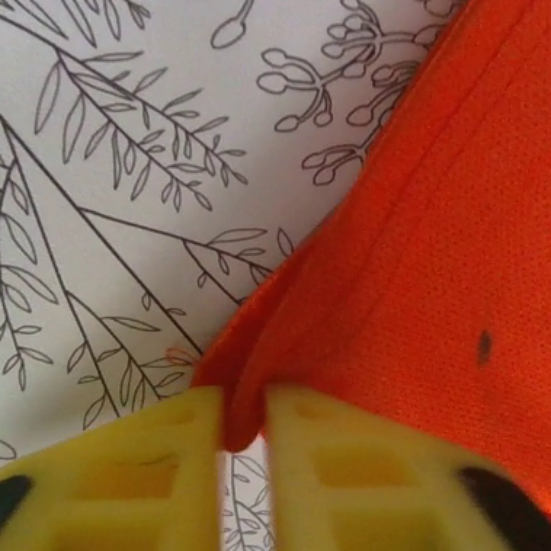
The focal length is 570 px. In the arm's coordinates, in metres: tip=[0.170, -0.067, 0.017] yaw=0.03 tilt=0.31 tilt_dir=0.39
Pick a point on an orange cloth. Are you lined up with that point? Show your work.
Orange cloth: pixel (493, 297)
Going straight down, the gripper lands at: (243, 407)
Offset right in the image ≈ 0.049 m
Offset up in the image ≈ 0.012 m
Image right, in the arm's axes = (cos(yaw), sin(yaw)) = (cos(0.03), sin(0.03)) = (1.000, 0.030)
Image up, in the arm's axes = (-sin(yaw), cos(yaw)) = (-0.030, 1.000)
Move = offset right × image right + offset up × image up = 0.049 × (1.000, 0.030) + 0.012 × (-0.030, 1.000) = (0.049, 0.013) m
Target = tip + move = (0.170, -0.067) + (0.049, 0.013) = (0.219, -0.054) m
Length of the move = √(0.049² + 0.013²) = 0.051 m
Lined up (within 0.02 m)? 0.051 ≥ 0.02, so no
